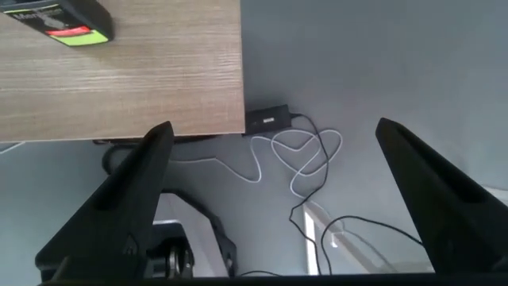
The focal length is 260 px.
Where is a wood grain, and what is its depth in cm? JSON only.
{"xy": [101, 90], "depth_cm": 32.9}
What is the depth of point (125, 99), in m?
0.330
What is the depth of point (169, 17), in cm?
33.2
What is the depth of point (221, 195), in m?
1.070
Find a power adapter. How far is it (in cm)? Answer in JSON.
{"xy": [268, 119], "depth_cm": 103.5}
